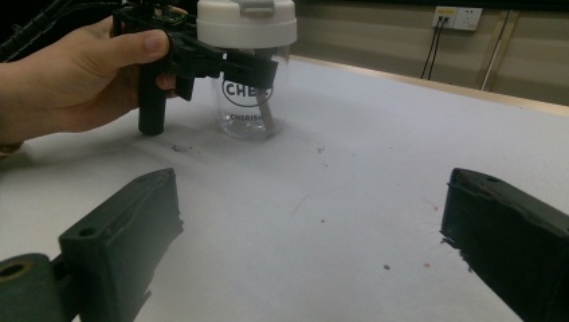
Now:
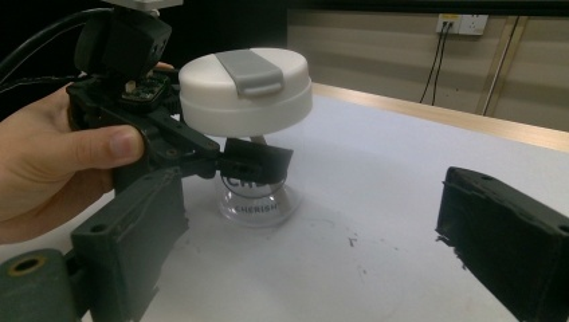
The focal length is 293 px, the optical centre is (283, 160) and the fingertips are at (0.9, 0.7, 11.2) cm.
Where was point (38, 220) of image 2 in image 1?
[87, 114]
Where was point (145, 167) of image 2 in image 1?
[169, 62]
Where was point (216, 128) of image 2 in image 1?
[222, 40]
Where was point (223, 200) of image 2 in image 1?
[222, 119]
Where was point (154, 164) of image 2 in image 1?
[176, 58]
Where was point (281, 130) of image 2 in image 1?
[270, 48]
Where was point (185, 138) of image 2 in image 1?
[198, 45]
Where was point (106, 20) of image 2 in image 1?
out of view
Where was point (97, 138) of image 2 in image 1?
[136, 37]
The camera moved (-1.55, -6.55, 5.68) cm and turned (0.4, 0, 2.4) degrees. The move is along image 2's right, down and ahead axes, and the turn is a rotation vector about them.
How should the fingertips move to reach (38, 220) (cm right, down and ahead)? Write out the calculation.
Same point in image 1: (87, 114)
Lens distortion: small
Without the rotation = (87, 114) rotated by (-0.4, 0, -2.4) degrees = (85, 124)
Parallax in y = 124 - 220 = -96 px
Pixels from centre = 124 - 160 = -36 px
Depth = (focal length * move down - pixels from centre * move ahead) / parallax = (293 * (-6.55) - (-36) * 5.68) / (-96) = (-1919.15 - (-204.48)) / (-96) = -1714.67 / (-96) = 17.9 cm
Right of the camera: about -15.2 cm
Down from the camera: about 3.7 cm
From the fingertips = (right, down, depth) - fingertips = (-15.2, 3.7, 17.9) - (0.9, 0.7, 11.2) = (-16.1, 3.0, 6.7) cm
Would closing now pinch that exact spot? no
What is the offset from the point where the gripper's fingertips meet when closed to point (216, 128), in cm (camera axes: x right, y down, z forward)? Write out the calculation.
Same point in image 1: (222, 40)
Lens distortion: small
Without the rotation = (222, 40) rotated by (-0.4, 0, -2.4) degrees = (217, 45)
Parallax in y = 45 - 128 = -83 px
Pixels from centre = 45 - 160 = -115 px
Depth = (focal length * move down - pixels from centre * move ahead) / parallax = (293 * (-6.55) - (-115) * 5.68) / (-83) = (-1919.15 - (-653.2)) / (-83) = -1265.95 / (-83) = 15.3 cm
Right of the camera = (x - centre x) * depth / focal length = (216 - 283) * 15.3 / 293 = -3.5 cm
Down from the camera = (y - centre y) * depth / focal length = (128 - 160) * 15.3 / 293 = -1.7 cm
From the fingertips = (right, down, depth) - fingertips = (-3.5, -1.7, 15.3) - (0.9, 0.7, 11.2) = (-4.4, -2.4, 4.1) cm
Would closing now pinch that exact spot? no
